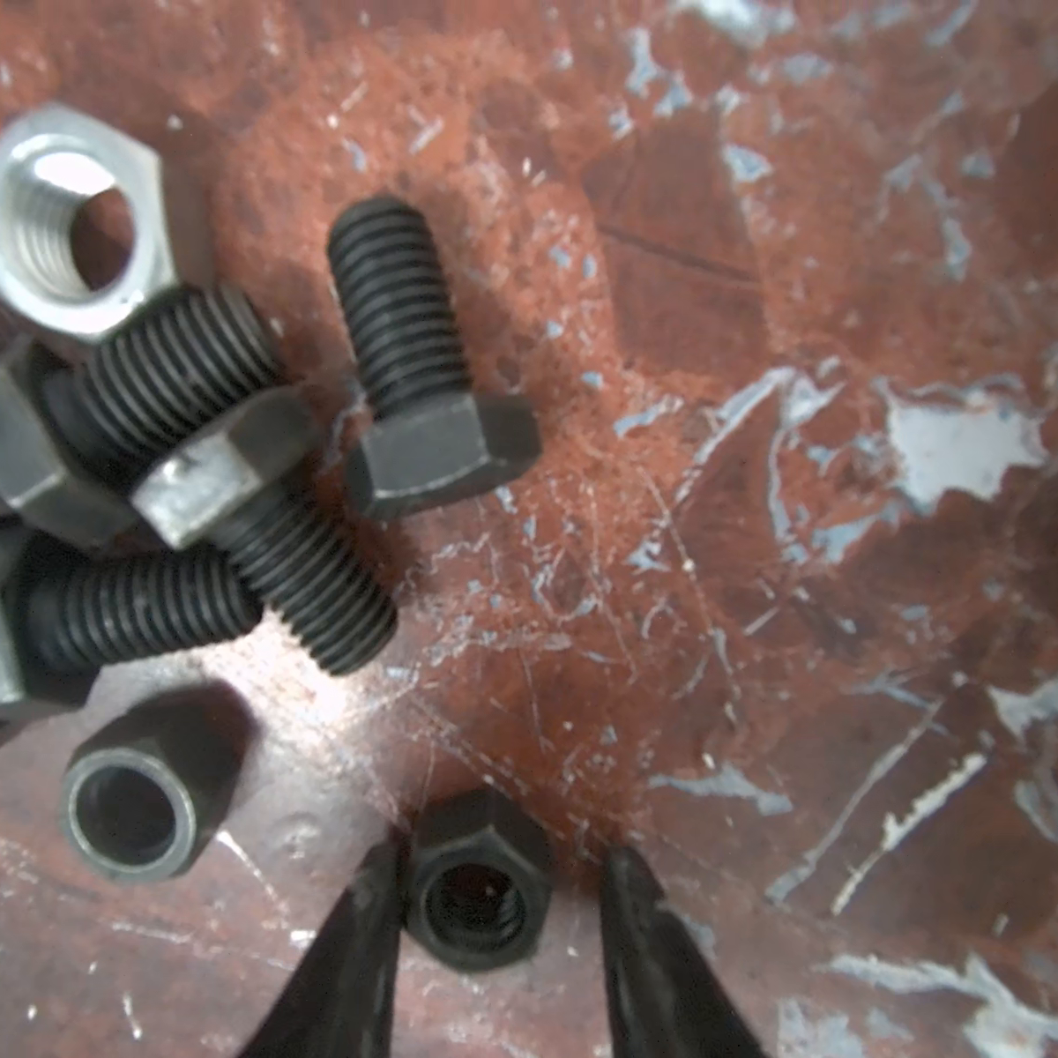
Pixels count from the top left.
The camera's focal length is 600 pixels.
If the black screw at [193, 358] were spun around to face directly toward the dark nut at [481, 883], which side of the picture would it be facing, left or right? right
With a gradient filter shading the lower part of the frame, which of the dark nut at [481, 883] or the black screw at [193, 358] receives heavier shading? the dark nut
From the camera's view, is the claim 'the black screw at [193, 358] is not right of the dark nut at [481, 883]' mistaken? no
